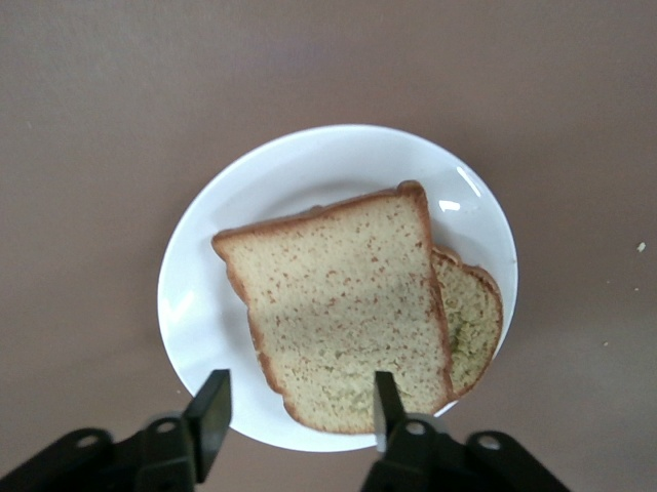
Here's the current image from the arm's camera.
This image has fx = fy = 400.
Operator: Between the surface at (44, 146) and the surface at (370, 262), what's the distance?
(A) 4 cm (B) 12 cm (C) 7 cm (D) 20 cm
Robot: D
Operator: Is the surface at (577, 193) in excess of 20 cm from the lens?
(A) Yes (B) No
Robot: A
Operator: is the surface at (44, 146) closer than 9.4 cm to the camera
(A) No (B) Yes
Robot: A
